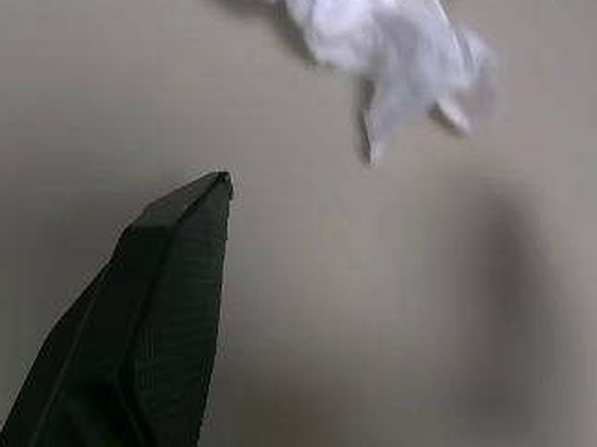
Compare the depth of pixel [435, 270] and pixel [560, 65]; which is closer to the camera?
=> pixel [435, 270]
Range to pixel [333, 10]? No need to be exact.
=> 0.16 m
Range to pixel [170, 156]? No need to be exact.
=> 0.15 m
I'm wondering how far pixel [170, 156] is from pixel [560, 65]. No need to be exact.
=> 0.09 m
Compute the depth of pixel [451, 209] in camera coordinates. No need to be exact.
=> 0.15 m
